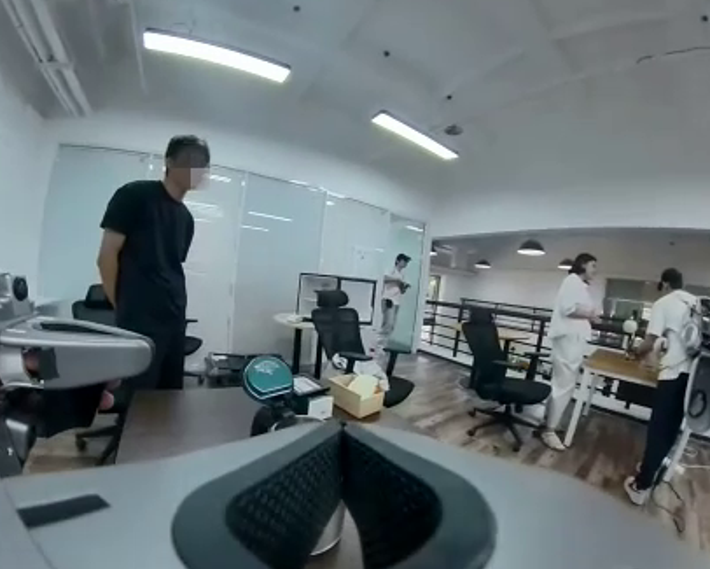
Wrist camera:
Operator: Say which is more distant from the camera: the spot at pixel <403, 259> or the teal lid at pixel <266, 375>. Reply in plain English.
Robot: Of the spot at pixel <403, 259> and the teal lid at pixel <266, 375>, the more distant from the viewpoint is the spot at pixel <403, 259>.
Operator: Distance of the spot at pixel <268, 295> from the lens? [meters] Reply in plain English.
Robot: The spot at pixel <268, 295> sits 3.2 meters from the camera.
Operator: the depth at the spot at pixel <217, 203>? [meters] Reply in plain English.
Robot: The camera sees the spot at pixel <217, 203> at a depth of 2.8 meters.
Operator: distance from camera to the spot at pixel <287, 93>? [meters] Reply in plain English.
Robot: In this image, the depth of the spot at pixel <287, 93> is roughly 3.1 meters.
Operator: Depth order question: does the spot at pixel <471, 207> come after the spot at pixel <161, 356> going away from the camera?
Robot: Yes
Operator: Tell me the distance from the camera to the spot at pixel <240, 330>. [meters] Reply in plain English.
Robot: The depth of the spot at pixel <240, 330> is 3.0 meters.
